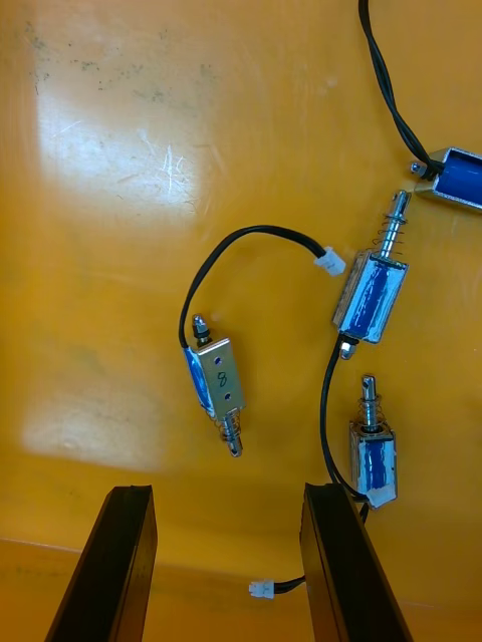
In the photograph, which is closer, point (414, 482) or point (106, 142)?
point (106, 142)

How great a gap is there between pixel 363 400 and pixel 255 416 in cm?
4.4

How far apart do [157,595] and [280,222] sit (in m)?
0.171

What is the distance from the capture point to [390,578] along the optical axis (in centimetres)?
18.6

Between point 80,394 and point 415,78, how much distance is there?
0.171m

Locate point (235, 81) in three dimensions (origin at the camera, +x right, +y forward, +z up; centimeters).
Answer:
(0.1, 13.2, 7.8)

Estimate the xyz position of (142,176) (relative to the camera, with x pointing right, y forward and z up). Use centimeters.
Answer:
(-3.2, 14.0, 4.8)

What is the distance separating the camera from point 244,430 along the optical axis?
6.55 inches

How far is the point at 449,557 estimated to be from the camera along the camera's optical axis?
182 millimetres

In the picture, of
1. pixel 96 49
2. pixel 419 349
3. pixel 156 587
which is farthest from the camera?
pixel 156 587

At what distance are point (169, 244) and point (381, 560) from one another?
6.86 inches

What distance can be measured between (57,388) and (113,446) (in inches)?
1.36

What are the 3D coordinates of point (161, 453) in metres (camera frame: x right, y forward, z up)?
(-0.030, 0.170, -0.062)

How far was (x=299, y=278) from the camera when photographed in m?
0.149

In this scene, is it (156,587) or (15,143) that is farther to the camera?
(156,587)

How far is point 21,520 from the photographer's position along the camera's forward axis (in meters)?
0.181

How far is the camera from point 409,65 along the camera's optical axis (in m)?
0.130

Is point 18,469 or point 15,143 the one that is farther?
point 18,469

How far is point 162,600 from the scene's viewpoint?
6.79 inches

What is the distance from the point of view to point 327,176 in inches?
5.50

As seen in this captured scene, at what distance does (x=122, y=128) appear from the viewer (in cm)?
13.6

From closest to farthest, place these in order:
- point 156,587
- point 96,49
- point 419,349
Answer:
1. point 96,49
2. point 419,349
3. point 156,587

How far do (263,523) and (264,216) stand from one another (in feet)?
0.446
